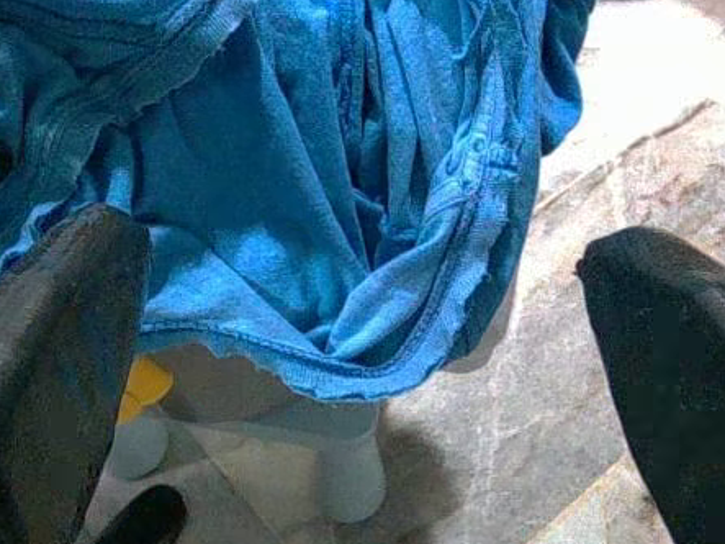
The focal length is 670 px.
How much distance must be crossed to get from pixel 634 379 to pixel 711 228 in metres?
1.034

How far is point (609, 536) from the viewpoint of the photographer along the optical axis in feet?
2.588

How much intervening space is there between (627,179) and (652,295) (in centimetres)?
103.3

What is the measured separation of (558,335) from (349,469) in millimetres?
384

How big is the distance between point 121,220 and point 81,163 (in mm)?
149

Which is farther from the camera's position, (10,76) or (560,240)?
(560,240)

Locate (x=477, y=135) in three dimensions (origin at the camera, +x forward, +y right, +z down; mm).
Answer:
(248, 42, -51)

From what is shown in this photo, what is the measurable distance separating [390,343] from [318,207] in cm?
5.6

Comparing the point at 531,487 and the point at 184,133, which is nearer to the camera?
the point at 184,133

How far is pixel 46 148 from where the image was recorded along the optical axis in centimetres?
21.7

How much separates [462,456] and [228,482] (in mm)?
280

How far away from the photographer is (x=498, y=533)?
784mm

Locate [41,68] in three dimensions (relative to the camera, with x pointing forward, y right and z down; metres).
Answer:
(0.215, -0.110, -0.069)

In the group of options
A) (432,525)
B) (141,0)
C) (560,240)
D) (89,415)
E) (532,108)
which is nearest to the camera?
(89,415)

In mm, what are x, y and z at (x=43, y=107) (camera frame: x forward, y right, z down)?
(217, -110, -56)

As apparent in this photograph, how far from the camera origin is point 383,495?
2.560 ft

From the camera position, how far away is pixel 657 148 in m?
1.071

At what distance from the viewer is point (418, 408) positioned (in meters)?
0.845

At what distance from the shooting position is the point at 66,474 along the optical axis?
72 mm

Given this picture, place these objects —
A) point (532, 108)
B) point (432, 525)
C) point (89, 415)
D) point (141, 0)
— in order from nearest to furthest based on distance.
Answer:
point (89, 415) < point (141, 0) < point (532, 108) < point (432, 525)

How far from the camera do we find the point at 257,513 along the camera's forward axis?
78.6 cm

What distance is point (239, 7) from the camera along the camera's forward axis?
222 mm
